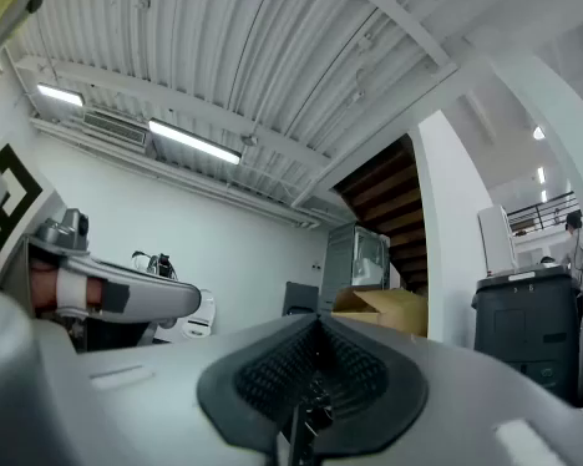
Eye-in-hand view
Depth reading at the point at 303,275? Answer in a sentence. The point at 303,275 sits about 11.8 feet away.
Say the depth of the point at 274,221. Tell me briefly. About 12.1 feet.
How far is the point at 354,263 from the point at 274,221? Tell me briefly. About 7.3 feet apart.
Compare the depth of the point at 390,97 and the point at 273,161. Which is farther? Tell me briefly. Farther: the point at 273,161
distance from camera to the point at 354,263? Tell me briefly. Maybe 5.7 feet.
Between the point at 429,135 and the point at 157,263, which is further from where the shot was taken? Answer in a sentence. The point at 157,263 is further away.
